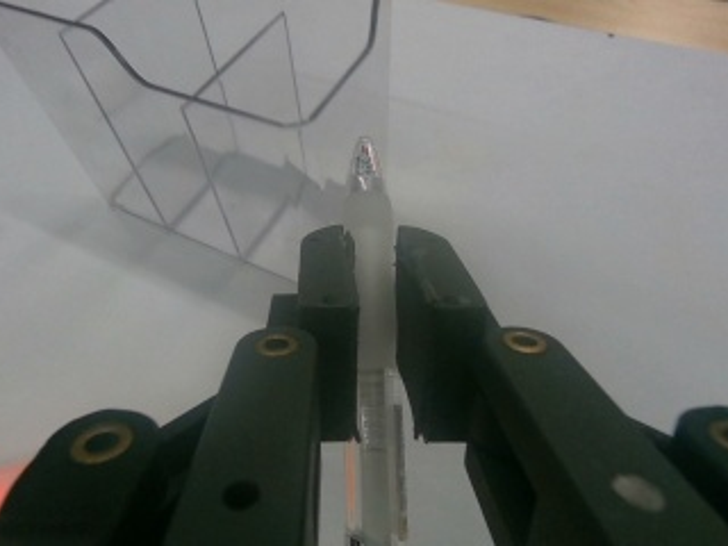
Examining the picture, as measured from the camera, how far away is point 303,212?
0.163 metres

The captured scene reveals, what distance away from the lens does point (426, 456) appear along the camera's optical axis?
0.546ft

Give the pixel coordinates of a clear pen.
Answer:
(369, 217)

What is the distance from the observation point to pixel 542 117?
10.43 inches

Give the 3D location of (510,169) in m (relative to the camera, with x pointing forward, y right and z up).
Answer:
(0.243, 0.070, 0.050)

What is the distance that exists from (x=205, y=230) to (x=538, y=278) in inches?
5.50

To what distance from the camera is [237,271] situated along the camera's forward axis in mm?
211

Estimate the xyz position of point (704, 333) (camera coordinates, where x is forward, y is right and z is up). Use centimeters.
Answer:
(19.2, 12.7, -2.3)

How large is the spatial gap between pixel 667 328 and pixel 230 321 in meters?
0.169

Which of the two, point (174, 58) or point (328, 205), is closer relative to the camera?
point (328, 205)

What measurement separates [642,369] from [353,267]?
0.454ft

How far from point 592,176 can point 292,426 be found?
22.4 centimetres

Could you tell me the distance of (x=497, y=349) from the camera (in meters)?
0.074

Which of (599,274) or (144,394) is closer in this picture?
(144,394)

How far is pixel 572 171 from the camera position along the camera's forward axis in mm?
242

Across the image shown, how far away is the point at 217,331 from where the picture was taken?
0.194 meters

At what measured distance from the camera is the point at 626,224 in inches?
8.78

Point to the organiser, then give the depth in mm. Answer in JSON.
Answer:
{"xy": [194, 126], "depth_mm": 150}

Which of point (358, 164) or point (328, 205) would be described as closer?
point (358, 164)
